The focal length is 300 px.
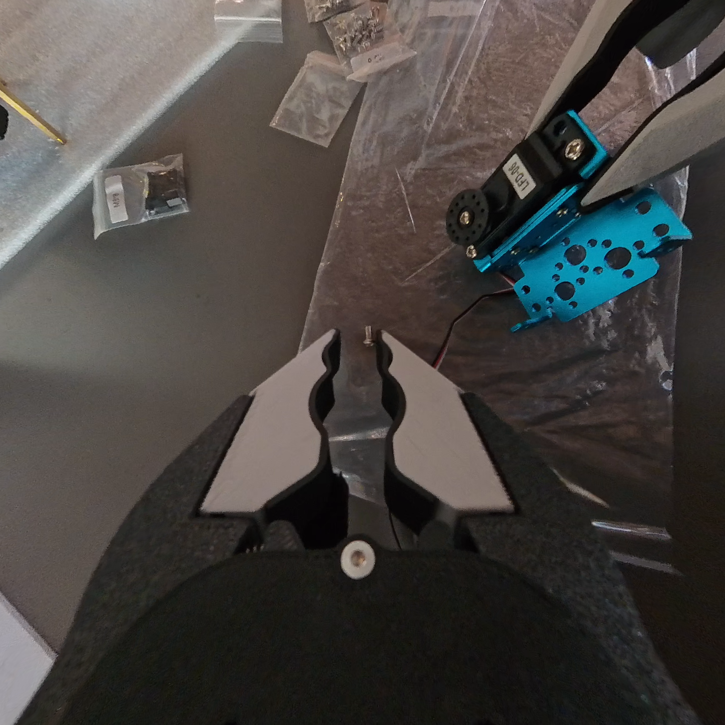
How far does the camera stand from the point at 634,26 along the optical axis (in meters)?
0.093

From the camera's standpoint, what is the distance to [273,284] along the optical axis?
16.8 centimetres

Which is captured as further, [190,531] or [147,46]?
[147,46]

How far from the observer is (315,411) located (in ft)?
0.293

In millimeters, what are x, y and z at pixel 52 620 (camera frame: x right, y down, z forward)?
(-153, 127, 150)

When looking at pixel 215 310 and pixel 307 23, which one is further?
pixel 307 23

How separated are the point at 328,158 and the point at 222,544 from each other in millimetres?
194

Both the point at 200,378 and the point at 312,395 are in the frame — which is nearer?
the point at 312,395

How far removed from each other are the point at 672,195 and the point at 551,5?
134 millimetres

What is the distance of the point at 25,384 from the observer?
17.2 centimetres

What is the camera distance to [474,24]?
0.179 m

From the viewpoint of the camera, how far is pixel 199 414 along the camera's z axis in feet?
0.526

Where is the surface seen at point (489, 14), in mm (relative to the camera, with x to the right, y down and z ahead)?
(75, -205, 179)

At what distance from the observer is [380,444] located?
0.149 meters

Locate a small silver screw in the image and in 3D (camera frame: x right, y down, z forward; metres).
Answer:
[368,336], at (0.003, -0.013, 0.157)

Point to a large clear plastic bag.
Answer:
(490,353)

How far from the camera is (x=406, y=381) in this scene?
101 millimetres

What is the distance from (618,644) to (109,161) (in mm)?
297

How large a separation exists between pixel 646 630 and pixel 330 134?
287mm
